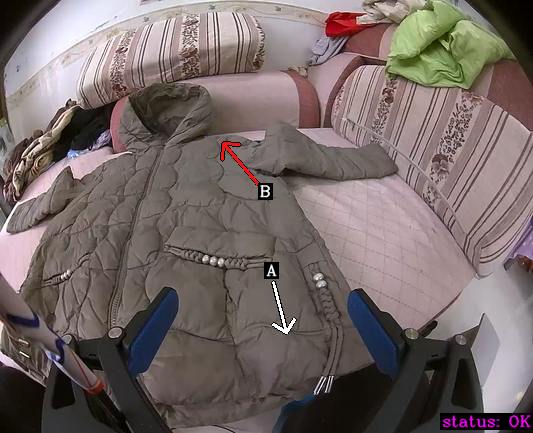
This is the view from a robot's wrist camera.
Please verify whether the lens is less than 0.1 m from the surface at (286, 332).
no

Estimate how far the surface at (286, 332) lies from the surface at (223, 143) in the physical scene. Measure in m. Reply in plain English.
They're about 0.495 m apart.

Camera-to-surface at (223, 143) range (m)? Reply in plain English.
About 0.520 m from the camera.

